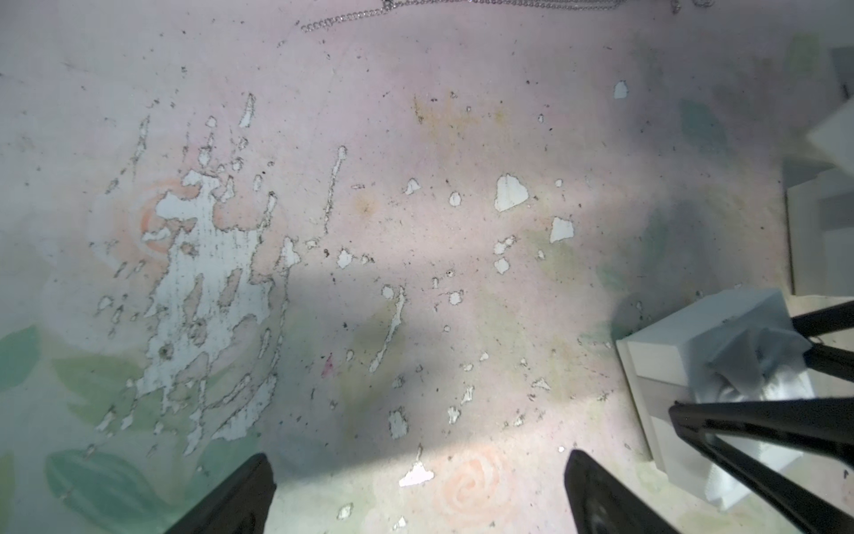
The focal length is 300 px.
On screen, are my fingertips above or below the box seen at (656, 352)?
below
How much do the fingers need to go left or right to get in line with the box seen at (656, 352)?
right 11.1cm
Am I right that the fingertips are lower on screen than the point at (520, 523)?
no
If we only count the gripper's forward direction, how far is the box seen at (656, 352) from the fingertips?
4.9cm
